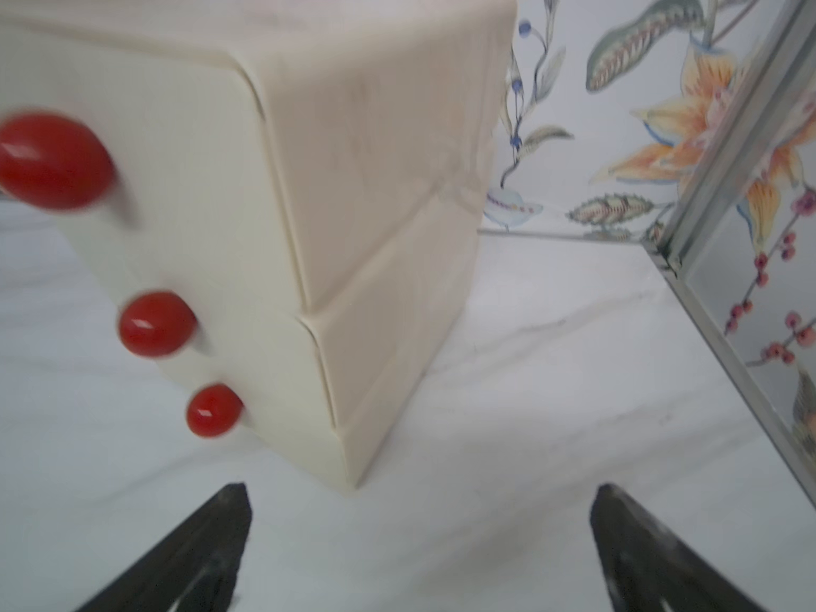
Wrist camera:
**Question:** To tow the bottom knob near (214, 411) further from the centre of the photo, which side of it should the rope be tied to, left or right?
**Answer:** left

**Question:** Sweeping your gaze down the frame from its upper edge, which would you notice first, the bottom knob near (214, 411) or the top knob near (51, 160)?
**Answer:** the top knob

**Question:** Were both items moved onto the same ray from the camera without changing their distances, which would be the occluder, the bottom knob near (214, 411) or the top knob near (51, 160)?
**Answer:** the top knob

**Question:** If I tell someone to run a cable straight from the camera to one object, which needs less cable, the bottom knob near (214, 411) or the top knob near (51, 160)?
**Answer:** the top knob

